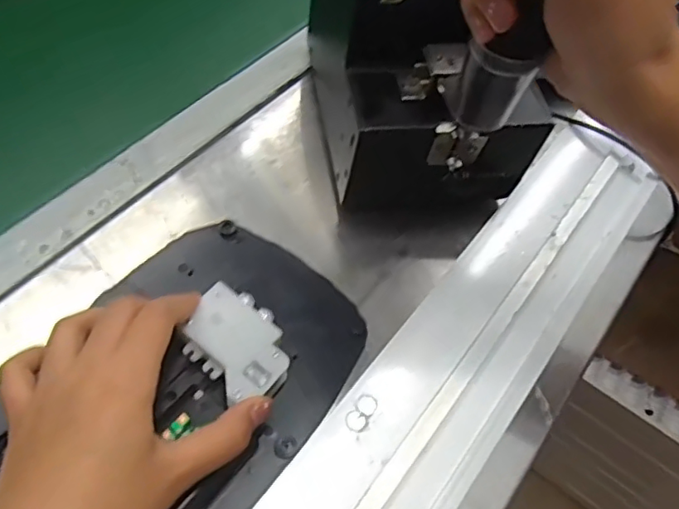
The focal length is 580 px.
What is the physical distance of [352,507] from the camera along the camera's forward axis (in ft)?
0.907

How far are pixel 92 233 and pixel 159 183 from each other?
0.059 meters

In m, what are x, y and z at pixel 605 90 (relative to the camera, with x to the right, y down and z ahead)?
(0.112, -0.069, 0.250)

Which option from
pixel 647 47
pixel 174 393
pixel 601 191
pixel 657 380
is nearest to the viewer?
pixel 647 47

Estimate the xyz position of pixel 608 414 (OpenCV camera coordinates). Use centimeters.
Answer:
(38.2, 22.7, 84.1)

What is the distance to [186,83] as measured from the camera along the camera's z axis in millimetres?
652

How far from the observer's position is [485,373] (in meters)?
0.322

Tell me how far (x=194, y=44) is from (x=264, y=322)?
0.440 m

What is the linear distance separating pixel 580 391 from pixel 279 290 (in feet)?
2.105

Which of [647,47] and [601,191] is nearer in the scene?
[647,47]

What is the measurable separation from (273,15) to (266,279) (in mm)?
392

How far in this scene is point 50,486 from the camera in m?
0.220

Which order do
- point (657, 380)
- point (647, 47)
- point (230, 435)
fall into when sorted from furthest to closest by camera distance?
point (657, 380)
point (230, 435)
point (647, 47)

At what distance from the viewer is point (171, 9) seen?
2.024ft

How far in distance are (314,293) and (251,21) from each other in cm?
40.4

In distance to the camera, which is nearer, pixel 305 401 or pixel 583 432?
pixel 305 401

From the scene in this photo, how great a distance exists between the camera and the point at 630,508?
38.85 inches

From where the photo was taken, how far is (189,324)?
30.9 cm

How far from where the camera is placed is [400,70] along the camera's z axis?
1.196 feet

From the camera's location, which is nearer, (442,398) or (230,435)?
(230,435)

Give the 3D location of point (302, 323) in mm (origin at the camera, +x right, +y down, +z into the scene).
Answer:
(-23, 42, 348)

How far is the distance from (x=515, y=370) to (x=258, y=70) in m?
0.315

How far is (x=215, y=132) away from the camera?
1.425ft
